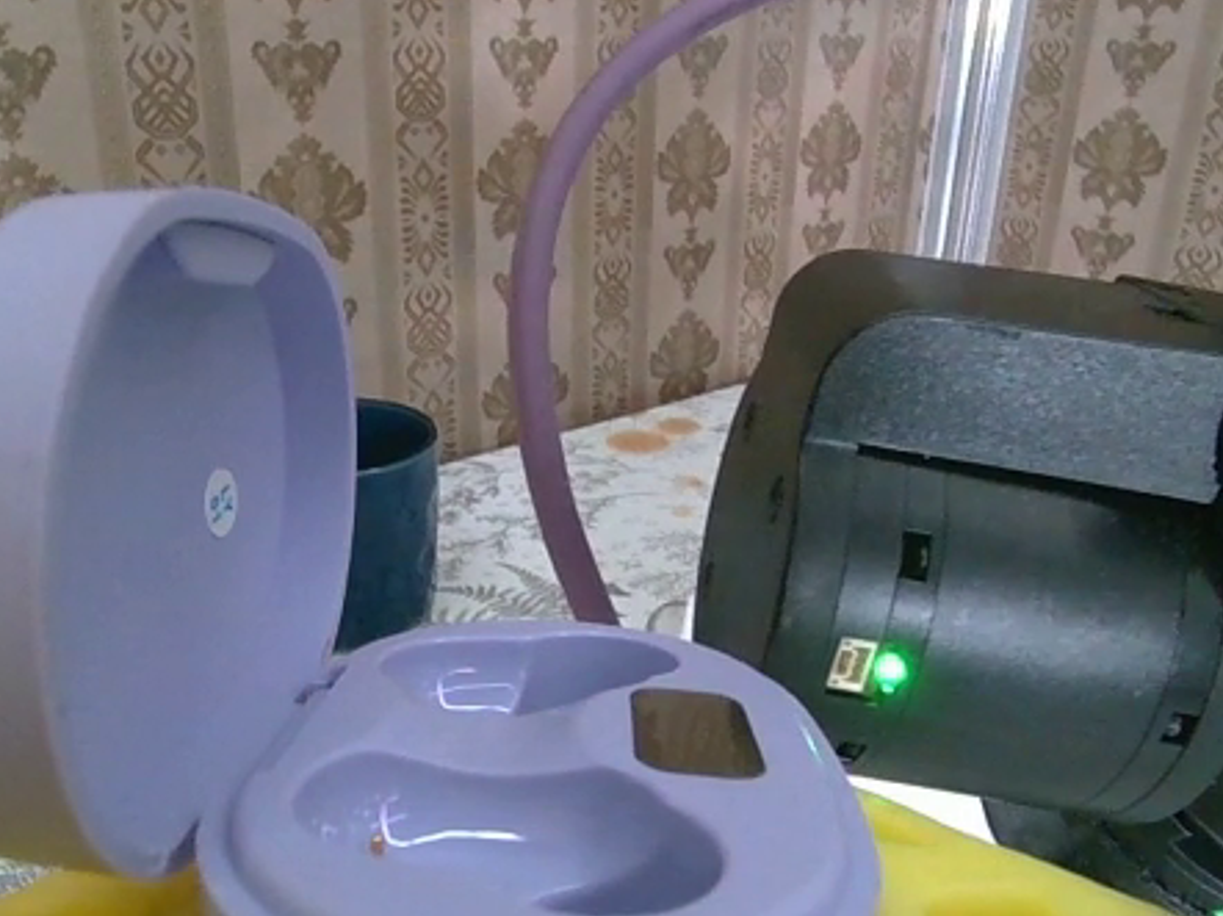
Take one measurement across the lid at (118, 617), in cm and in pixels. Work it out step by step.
Physical span ≈ 3.6 cm
Endpoints: (118, 195), (118, 870)
Span in pixels = 870 − 195 = 675 px
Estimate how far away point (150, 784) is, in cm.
6.4
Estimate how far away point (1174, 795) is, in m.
0.134
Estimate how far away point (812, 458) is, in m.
0.128
